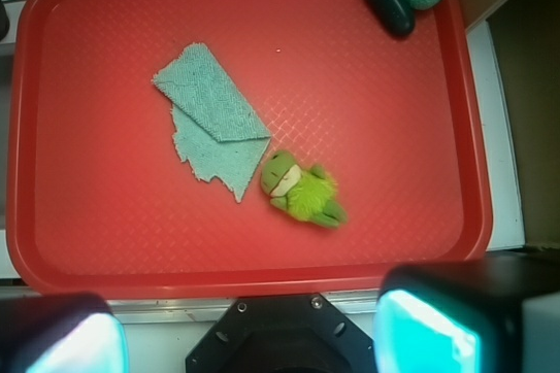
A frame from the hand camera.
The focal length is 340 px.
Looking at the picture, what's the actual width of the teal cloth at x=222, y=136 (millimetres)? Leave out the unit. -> 73
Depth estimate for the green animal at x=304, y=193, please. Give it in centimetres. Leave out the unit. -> 26.1
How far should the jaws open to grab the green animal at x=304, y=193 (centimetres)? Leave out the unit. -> 4.4
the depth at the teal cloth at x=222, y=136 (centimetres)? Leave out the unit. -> 28.8
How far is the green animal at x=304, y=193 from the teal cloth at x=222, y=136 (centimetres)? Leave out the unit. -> 8.5
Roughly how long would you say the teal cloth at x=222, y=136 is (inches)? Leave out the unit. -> 4.9
